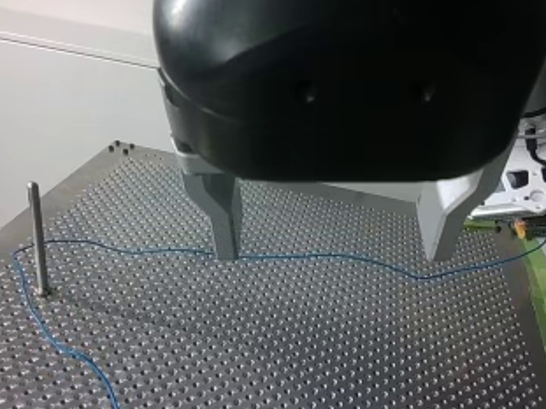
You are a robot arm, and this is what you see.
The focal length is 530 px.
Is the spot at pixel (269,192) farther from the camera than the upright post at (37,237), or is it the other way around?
spot at pixel (269,192)
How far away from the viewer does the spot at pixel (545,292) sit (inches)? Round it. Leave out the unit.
33
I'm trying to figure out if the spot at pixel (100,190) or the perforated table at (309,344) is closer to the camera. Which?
perforated table at (309,344)
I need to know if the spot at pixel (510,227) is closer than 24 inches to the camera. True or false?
False.
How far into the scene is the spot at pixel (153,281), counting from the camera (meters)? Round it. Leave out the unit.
0.74
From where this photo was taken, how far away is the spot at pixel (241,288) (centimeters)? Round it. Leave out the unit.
75
